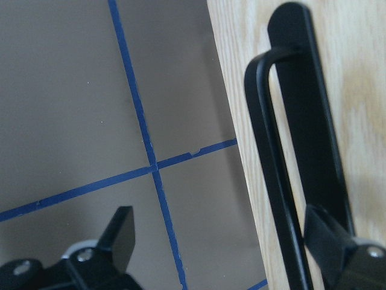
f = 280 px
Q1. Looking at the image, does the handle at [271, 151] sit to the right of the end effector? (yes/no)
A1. yes

